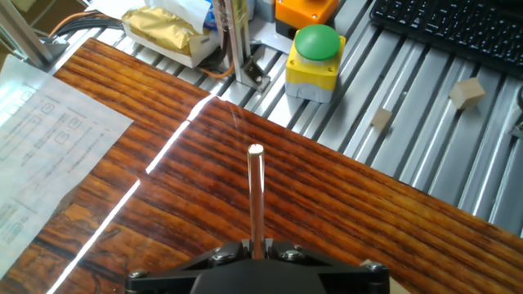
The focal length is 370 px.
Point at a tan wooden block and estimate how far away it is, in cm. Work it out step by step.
Position in the image: (467, 92)
Edges: (459, 82), (474, 105)
Span in the image = √((474 - 459)² + (105 - 82)²) = 27 px
Physical span ≈ 3.9 cm
Distance from the camera = focal length × physical span / span in the image = 370 × 3.9 / 27 = 53.4 cm
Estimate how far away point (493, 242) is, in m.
0.442
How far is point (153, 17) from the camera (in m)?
0.544
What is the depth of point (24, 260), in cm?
44.1
